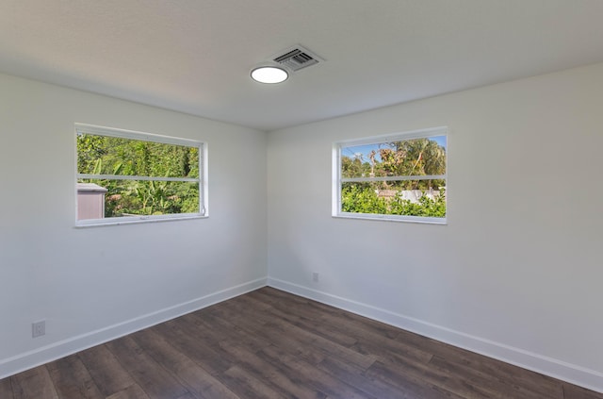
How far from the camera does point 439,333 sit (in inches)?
109

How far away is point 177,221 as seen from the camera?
10.9ft

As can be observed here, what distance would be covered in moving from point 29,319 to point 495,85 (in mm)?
4412

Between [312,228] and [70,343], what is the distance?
2729mm

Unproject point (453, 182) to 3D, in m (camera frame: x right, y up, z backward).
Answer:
(1.46, 0.16, -2.70)

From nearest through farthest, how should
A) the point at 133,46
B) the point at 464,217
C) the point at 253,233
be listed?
the point at 133,46 < the point at 464,217 < the point at 253,233

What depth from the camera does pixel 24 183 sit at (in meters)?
2.32

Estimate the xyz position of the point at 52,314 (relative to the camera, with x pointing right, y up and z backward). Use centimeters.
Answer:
(-217, -100, -245)

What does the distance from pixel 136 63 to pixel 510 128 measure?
3.01 m

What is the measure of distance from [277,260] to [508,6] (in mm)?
3706

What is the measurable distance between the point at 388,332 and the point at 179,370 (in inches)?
79.0

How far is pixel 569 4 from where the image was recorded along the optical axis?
4.63 ft

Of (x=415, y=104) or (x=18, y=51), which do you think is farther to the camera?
(x=415, y=104)

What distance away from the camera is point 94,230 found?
2.70m

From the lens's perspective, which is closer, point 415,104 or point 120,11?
point 120,11

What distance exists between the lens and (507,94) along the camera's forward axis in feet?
7.83

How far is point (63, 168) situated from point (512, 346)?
13.8ft

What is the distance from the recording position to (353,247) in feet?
11.2

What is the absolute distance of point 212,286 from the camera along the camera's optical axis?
12.0 ft

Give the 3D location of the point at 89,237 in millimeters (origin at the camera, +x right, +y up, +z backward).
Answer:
(-2010, -357, -2664)

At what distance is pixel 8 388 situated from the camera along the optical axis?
2.09m

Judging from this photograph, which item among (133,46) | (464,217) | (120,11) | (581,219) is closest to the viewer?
(120,11)
